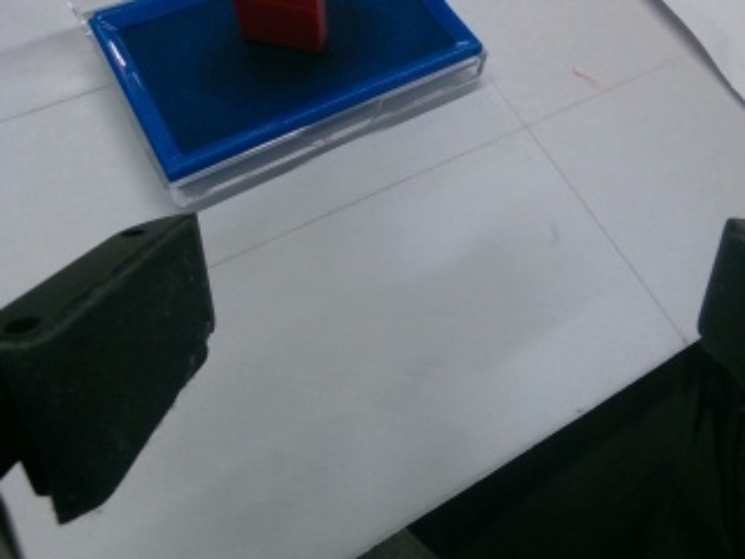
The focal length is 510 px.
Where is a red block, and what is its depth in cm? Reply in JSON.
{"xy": [282, 29], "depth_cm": 19.2}
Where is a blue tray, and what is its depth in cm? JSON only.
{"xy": [224, 92], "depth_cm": 18.9}
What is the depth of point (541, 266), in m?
0.19
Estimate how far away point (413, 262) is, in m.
0.18
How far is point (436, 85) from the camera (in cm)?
20.8
